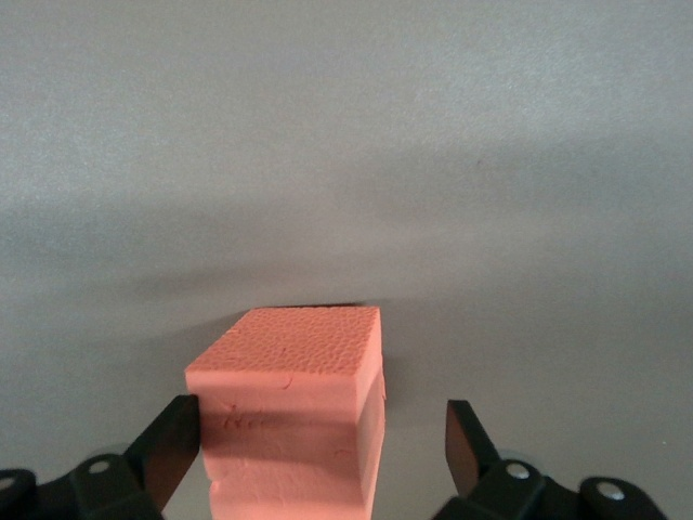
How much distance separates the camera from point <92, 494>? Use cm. About 9.3 cm
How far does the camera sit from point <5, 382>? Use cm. About 19.0 cm
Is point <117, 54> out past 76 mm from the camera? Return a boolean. True
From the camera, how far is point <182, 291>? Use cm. About 18.6 cm
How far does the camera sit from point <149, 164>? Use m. About 0.173 m
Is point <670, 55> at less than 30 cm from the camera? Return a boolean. True
